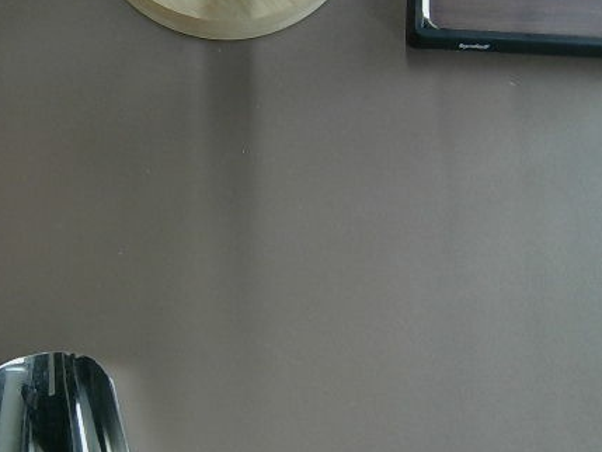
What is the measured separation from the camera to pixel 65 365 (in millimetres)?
312

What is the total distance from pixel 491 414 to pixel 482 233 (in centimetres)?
9.3

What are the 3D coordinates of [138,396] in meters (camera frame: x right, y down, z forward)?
(-0.082, 0.086, 0.319)

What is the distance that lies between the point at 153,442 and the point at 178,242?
0.335ft

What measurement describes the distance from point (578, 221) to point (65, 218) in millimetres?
268

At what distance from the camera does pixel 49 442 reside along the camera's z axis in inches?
11.63

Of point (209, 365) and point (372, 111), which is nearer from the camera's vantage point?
point (209, 365)

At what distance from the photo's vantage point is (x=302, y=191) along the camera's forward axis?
0.34 meters

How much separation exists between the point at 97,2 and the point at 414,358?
0.25 meters

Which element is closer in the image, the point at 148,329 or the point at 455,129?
the point at 148,329

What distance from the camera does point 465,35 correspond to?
0.35 m

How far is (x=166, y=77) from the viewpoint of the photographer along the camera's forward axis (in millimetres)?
340

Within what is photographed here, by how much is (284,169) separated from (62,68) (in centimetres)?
12.8

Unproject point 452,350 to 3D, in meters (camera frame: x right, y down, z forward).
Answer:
(0.078, 0.064, 0.338)

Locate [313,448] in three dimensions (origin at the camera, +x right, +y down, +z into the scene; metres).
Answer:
(0.006, 0.112, 0.324)

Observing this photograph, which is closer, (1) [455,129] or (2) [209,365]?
(2) [209,365]

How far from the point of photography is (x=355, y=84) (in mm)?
350

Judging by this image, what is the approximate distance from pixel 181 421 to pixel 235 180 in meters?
0.13

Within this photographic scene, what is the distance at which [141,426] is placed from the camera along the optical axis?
0.32 meters

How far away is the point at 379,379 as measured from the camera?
332 millimetres

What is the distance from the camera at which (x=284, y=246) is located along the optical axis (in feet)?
1.10
